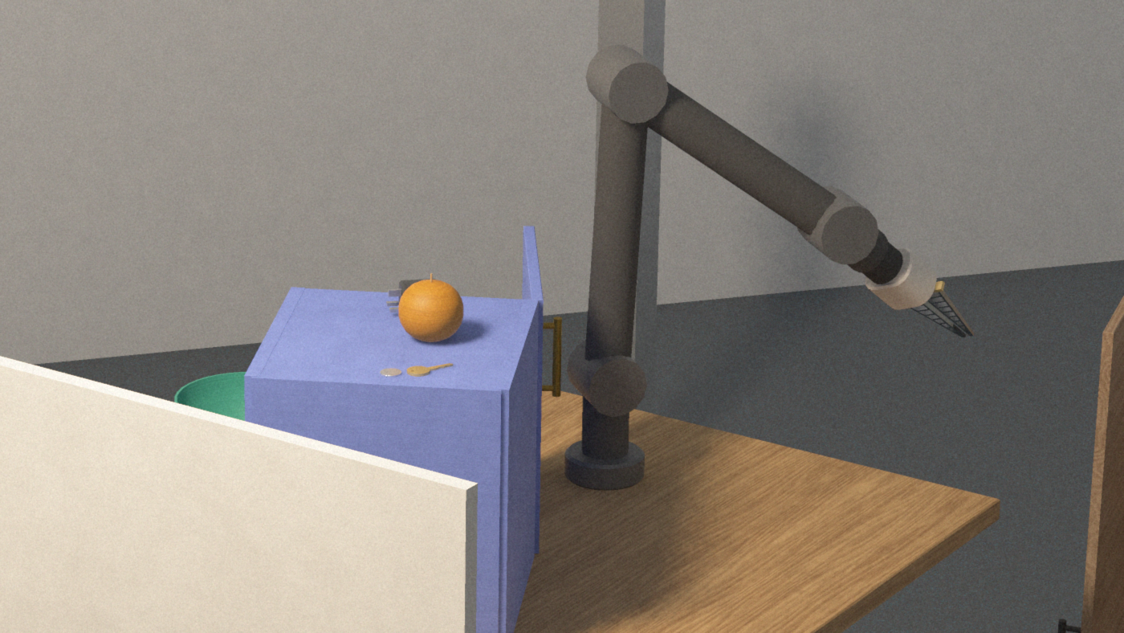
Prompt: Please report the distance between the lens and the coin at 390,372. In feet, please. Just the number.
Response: 13.1

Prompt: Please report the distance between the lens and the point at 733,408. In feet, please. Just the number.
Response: 23.0

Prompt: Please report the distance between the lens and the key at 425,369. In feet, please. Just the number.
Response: 13.1

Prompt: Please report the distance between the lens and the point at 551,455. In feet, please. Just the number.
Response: 15.2

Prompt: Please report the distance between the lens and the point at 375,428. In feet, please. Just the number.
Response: 13.0

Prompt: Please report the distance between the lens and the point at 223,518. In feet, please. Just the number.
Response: 11.8

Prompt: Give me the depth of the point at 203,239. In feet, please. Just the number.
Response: 23.6

